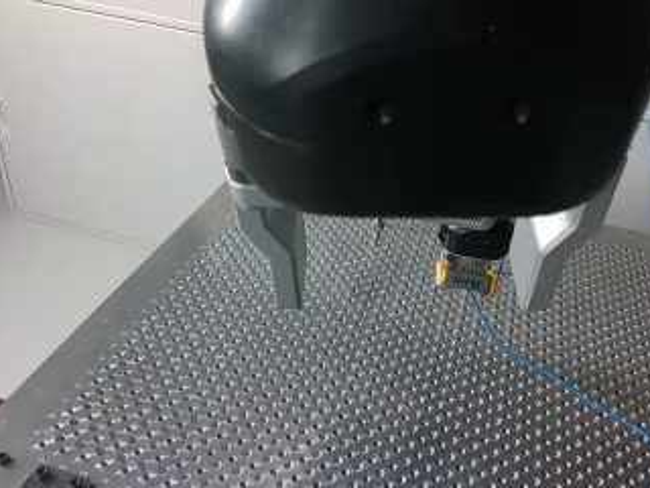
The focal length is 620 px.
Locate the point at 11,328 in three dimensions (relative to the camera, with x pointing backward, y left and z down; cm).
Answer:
(-170.4, 83.3, 22.6)

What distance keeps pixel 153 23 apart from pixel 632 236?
117.9cm

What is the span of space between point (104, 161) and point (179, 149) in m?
0.251

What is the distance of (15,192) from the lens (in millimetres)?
1982

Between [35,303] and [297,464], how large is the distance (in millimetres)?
1458

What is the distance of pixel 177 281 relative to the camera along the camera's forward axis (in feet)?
2.499

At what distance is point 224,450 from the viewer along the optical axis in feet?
1.852

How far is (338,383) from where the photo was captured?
25.32 inches

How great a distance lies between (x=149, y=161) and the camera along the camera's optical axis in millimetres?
1758

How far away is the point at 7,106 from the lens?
178.9 centimetres

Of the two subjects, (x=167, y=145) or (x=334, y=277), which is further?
(x=167, y=145)

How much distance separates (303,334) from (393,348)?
0.103 m

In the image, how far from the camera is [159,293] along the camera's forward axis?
0.740 metres

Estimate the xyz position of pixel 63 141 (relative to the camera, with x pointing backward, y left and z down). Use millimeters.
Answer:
(-1806, 731, -287)

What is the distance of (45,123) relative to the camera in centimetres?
178.6

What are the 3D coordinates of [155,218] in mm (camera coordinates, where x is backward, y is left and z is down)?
(-1874, 501, -74)

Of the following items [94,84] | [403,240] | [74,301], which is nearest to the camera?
[403,240]

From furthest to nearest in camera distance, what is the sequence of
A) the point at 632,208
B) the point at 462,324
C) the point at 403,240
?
the point at 632,208
the point at 403,240
the point at 462,324

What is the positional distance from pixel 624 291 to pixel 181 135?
1213 mm

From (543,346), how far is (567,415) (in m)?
0.105

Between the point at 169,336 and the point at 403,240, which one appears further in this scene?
the point at 403,240

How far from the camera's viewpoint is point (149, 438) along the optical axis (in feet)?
1.872

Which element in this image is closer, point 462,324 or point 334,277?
point 462,324
